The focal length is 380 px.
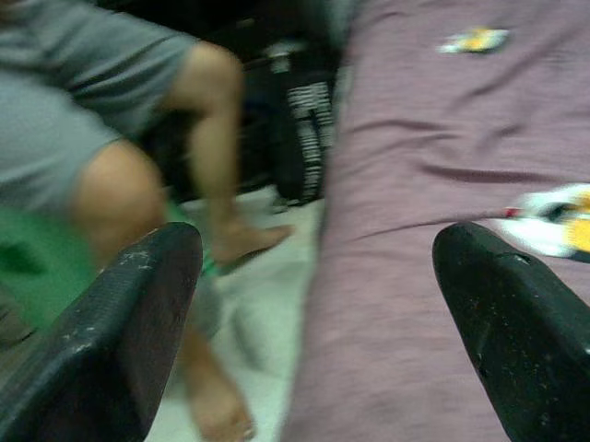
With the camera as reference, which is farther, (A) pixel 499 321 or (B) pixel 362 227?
(B) pixel 362 227

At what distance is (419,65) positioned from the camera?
0.607 meters

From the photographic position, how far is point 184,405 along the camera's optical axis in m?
0.749

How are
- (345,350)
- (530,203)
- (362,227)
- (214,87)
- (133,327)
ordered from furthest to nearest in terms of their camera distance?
(214,87), (362,227), (530,203), (345,350), (133,327)

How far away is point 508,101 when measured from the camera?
42.3 centimetres

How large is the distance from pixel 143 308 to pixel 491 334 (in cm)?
6.7

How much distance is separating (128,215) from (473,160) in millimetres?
382

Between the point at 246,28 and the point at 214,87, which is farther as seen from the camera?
the point at 246,28

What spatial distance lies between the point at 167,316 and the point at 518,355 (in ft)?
0.220

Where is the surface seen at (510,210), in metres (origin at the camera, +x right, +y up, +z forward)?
(0.166, 0.007, 0.287)

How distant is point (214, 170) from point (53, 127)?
38.6cm

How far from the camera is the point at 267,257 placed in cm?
96.3

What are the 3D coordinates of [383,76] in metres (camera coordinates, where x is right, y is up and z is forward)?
(0.146, 0.238, 0.623)

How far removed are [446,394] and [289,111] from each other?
99.2 cm

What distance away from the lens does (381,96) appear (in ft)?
1.836

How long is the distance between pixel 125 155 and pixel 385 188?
327 mm

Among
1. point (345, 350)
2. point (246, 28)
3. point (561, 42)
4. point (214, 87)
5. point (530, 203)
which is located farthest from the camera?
point (246, 28)

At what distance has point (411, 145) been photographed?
0.409 metres

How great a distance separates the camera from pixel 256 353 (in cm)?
77.4

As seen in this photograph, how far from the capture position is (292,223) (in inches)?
41.42

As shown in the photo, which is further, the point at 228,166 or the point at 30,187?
the point at 228,166

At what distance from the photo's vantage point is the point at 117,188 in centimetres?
44.6

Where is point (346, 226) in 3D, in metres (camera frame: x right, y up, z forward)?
(0.048, -0.007, 0.353)
